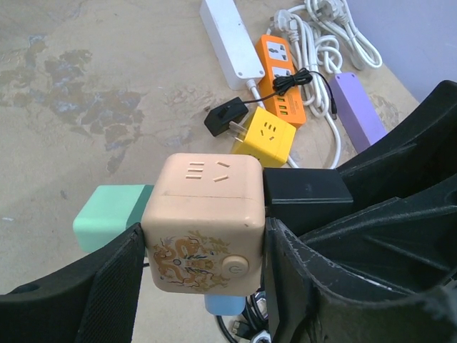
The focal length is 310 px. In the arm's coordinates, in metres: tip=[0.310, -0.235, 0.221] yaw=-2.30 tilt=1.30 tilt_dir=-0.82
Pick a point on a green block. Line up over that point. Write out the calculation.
Green block: pixel (114, 207)
Going straight down, the gripper lands at: (208, 224)
Error right in the picture ≈ -0.044 m
Error up in the picture ≈ 0.010 m
Picture right, in the arm's axes = (cos(yaw), sin(yaw)) = (cos(-2.30), sin(-2.30)) = (-0.666, -0.746)
Picture up, in the arm's axes = (-sin(yaw), cos(yaw)) = (0.746, -0.666)
Move = error right · picture right + error up · picture up = -0.044 · (-0.666, -0.746) + 0.010 · (0.746, -0.666) = (0.037, 0.026) m
New position = tip + move = (0.310, -0.235) + (0.037, 0.026) = (0.347, -0.209) m
Length of the move = √(0.037² + 0.026²) = 0.045 m
Lined up before the move (within 0.02 m)? 0.045 ≥ 0.02, so no
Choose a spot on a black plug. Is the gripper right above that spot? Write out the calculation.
Black plug: pixel (230, 112)
Going straight down, the gripper lands at: (208, 224)
Error right in the picture ≈ 0.071 m
Error up in the picture ≈ 0.199 m
Picture right, in the arm's axes = (cos(yaw), sin(yaw)) = (cos(-2.30), sin(-2.30)) = (-0.666, -0.746)
Picture up, in the arm's axes = (-sin(yaw), cos(yaw)) = (0.746, -0.666)
Move = error right · picture right + error up · picture up = 0.071 · (-0.666, -0.746) + 0.199 · (0.746, -0.666) = (0.101, -0.185) m
New position = tip + move = (0.310, -0.235) + (0.101, -0.185) = (0.411, -0.420) m
Length of the move = √(0.101² + (-0.185)²) = 0.211 m
Lined up (within 0.02 m)? 0.211 ≥ 0.02, so no
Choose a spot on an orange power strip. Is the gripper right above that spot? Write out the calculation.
Orange power strip: pixel (272, 46)
Going straight down, the gripper lands at: (208, 224)
Error right in the picture ≈ 0.141 m
Error up in the picture ≈ 0.342 m
Picture right, in the arm's axes = (cos(yaw), sin(yaw)) = (cos(-2.30), sin(-2.30)) = (-0.666, -0.746)
Picture up, in the arm's axes = (-sin(yaw), cos(yaw)) = (0.746, -0.666)
Move = error right · picture right + error up · picture up = 0.141 · (-0.666, -0.746) + 0.342 · (0.746, -0.666) = (0.161, -0.333) m
New position = tip + move = (0.310, -0.235) + (0.161, -0.333) = (0.471, -0.568) m
Length of the move = √(0.161² + (-0.333)²) = 0.370 m
Lined up (within 0.02 m)? 0.370 ≥ 0.02, so no
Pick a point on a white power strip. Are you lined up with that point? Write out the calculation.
White power strip: pixel (223, 24)
Going straight down, the gripper lands at: (208, 224)
Error right in the picture ≈ 0.060 m
Error up in the picture ≈ 0.356 m
Picture right, in the arm's axes = (cos(yaw), sin(yaw)) = (cos(-2.30), sin(-2.30)) = (-0.666, -0.746)
Picture up, in the arm's axes = (-sin(yaw), cos(yaw)) = (0.746, -0.666)
Move = error right · picture right + error up · picture up = 0.060 · (-0.666, -0.746) + 0.356 · (0.746, -0.666) = (0.226, -0.282) m
New position = tip + move = (0.310, -0.235) + (0.226, -0.282) = (0.536, -0.517) m
Length of the move = √(0.226² + (-0.282)²) = 0.361 m
Lined up (within 0.02 m)? 0.361 ≥ 0.02, so no
